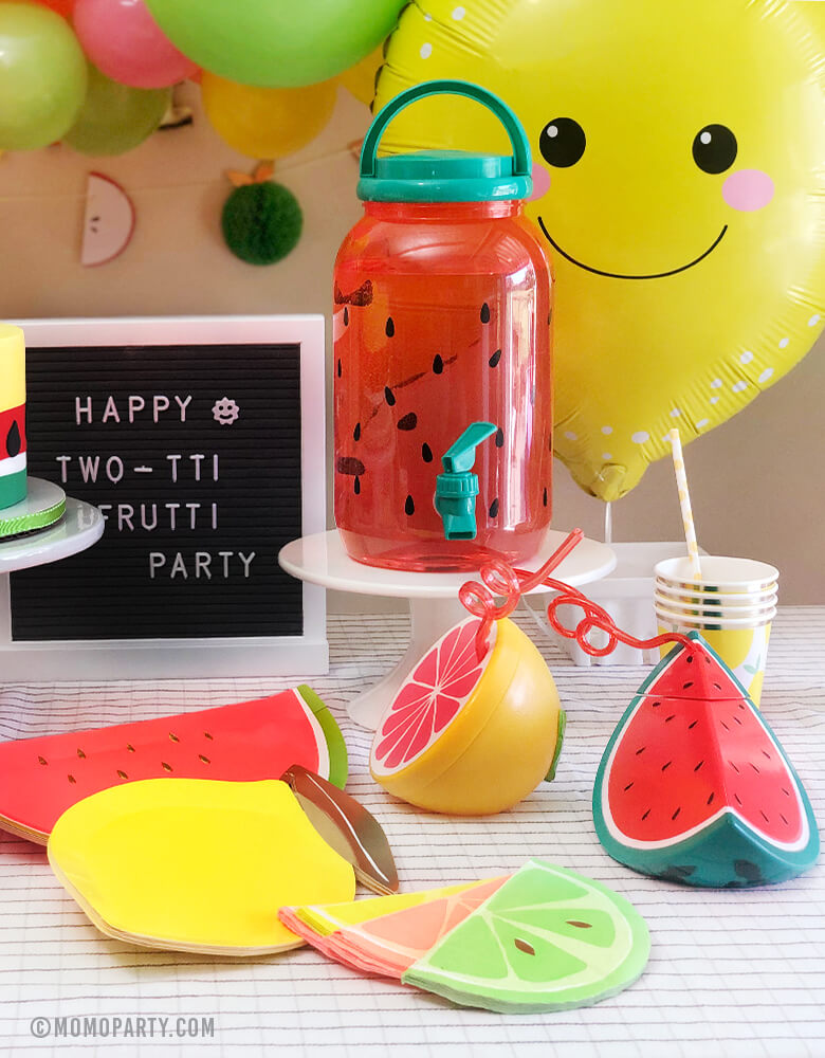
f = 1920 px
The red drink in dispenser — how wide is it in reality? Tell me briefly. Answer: Edge to edge, the red drink in dispenser spans 13.0 cm.
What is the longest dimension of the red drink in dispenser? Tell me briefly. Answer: A ruler laid along the red drink in dispenser would read about 29.9 cm.
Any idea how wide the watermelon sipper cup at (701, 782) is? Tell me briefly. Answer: The watermelon sipper cup at (701, 782) has a width of 12.8 cm.
